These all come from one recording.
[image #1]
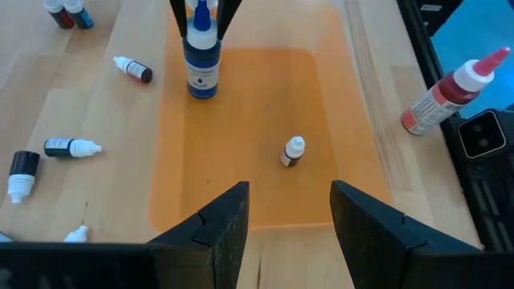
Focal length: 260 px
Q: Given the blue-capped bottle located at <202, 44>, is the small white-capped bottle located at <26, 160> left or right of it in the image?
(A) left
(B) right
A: A
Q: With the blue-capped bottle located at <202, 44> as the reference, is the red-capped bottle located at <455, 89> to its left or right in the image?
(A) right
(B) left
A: A
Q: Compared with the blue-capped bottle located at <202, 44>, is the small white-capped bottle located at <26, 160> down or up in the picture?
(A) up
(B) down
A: B
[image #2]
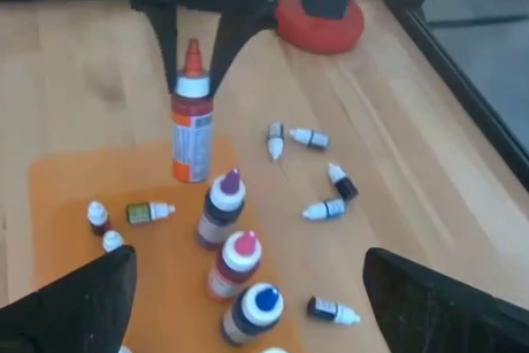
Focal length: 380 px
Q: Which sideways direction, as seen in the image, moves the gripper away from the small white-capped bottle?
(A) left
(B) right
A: A
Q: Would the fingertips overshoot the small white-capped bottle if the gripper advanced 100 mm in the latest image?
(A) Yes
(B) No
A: B
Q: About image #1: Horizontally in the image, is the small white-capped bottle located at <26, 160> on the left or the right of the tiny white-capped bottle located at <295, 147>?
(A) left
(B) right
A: A
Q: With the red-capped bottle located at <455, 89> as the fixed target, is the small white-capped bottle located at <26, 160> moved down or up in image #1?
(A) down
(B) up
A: B
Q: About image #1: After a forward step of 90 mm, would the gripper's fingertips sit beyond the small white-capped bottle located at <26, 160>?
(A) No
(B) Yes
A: A
